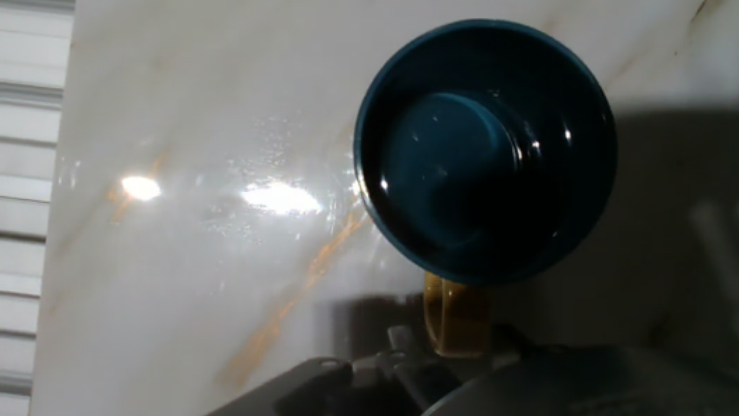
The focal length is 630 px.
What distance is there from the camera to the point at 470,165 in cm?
30.0

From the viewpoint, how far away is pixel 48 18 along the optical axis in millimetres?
296

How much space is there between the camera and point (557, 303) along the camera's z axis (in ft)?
0.993

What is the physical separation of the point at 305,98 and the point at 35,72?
12.9 centimetres

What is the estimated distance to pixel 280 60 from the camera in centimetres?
29.8

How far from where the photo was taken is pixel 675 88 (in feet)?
0.998

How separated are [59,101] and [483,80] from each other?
0.199m

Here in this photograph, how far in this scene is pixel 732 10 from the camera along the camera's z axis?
305 mm

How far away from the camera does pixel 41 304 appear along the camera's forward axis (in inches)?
11.65

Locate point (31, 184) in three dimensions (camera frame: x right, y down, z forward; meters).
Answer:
(-0.161, -0.011, 0.297)

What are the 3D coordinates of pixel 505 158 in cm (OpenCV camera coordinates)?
(6.4, -2.3, 30.0)

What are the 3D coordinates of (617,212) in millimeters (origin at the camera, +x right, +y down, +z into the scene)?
(117, 2, 304)

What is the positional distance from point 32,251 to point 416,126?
7.54 inches

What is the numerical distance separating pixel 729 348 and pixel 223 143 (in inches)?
10.11

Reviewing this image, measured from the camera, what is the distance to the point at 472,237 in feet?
0.981

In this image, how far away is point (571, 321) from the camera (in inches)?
11.93

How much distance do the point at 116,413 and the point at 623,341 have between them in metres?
0.240

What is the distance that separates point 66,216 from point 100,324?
0.053 meters
